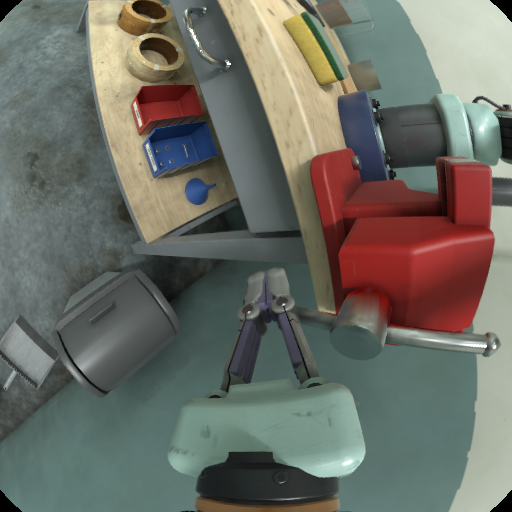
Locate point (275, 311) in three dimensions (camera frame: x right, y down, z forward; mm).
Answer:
(9, 27, 98)

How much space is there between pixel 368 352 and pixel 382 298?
1.13 inches

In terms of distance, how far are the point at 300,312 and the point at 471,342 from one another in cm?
9.7

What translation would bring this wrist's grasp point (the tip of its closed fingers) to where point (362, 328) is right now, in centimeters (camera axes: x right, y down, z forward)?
(4.0, 1.0, -4.6)

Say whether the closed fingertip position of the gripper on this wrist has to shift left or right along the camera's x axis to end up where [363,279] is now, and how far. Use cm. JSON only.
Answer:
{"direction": "right", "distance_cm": 5.1}

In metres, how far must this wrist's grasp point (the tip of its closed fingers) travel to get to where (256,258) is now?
0.233

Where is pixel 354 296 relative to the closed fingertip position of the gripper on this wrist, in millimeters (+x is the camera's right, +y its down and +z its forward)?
(44, -1, -27)

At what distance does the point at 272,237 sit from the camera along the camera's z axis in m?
0.317

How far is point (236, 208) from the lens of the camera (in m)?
1.162

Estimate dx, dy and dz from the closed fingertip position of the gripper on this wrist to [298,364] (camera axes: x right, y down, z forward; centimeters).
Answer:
(0.8, 1.7, -5.9)

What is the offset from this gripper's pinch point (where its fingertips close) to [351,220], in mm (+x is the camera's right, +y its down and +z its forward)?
(70, -52, 30)

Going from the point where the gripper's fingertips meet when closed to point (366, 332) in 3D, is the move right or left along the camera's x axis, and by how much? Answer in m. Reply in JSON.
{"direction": "right", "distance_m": 0.041}

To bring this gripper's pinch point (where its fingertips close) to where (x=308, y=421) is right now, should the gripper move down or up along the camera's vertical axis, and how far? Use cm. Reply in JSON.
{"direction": "down", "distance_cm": 1.8}

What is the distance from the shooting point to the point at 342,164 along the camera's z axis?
0.168m

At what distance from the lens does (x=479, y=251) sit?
66mm

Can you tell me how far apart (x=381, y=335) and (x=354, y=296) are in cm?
2.7

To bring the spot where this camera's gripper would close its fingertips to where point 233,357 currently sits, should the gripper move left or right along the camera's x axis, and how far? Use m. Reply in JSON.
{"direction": "left", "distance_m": 0.017}

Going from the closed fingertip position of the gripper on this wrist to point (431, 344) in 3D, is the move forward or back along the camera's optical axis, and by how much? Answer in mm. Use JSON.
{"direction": "back", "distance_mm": 60}

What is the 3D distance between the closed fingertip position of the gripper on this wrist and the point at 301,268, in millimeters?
781

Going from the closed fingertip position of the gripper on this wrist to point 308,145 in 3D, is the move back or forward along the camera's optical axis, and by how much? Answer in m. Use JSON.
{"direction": "forward", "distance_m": 0.030}
